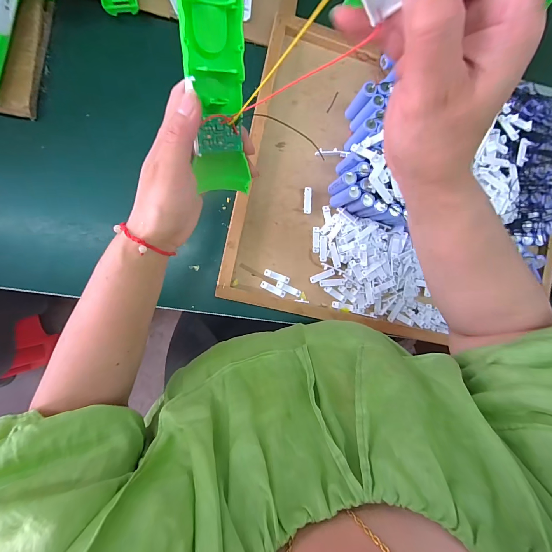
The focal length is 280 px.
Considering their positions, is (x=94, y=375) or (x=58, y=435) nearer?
(x=58, y=435)

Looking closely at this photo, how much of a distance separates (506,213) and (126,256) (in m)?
0.435

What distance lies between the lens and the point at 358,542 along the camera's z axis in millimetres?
157

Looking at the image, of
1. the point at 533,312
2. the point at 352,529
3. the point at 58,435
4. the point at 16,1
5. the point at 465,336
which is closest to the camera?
the point at 352,529

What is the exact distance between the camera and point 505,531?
0.148 meters

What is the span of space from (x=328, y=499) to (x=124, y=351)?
0.205m

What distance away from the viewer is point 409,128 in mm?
147

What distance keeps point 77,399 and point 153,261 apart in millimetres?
143

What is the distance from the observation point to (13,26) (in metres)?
0.333

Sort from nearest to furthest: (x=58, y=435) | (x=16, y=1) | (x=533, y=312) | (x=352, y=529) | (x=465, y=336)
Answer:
(x=352, y=529), (x=58, y=435), (x=533, y=312), (x=465, y=336), (x=16, y=1)

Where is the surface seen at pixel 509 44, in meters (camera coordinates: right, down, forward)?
(0.102, -0.101, 0.122)

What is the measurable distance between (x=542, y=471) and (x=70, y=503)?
26.9cm

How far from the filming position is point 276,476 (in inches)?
7.10

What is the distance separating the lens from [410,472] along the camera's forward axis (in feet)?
0.565

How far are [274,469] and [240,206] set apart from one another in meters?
0.298

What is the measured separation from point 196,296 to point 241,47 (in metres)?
0.282

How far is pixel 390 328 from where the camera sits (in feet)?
1.326

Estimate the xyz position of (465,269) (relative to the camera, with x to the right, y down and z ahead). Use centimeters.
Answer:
(14.8, -0.5, 21.9)

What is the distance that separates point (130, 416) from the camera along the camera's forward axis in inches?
9.27

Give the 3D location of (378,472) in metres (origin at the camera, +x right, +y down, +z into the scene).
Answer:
(0.065, 0.125, 0.178)

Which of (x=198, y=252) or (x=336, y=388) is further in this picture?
(x=198, y=252)

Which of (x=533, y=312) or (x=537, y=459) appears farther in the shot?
(x=533, y=312)

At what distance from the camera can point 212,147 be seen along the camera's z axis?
22.3 cm
